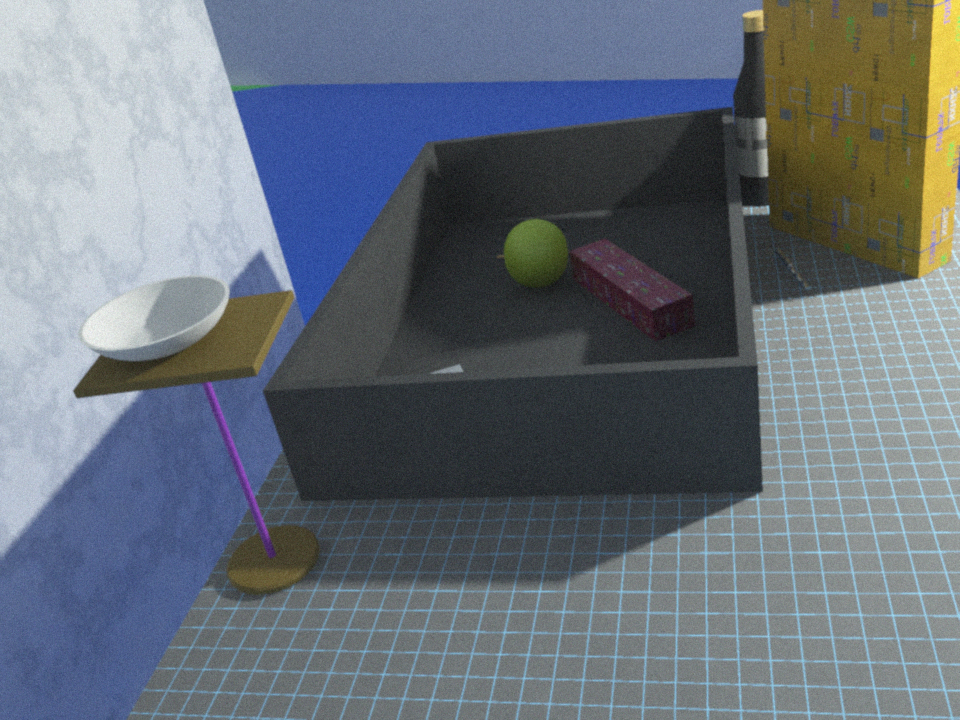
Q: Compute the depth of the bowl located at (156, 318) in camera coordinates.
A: That's 0.724 metres.
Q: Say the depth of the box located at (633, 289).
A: It's roughly 1.018 metres from the lens.
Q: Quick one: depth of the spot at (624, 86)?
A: I'd estimate 4.656 metres.
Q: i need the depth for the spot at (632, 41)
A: Its depth is about 4.623 metres.
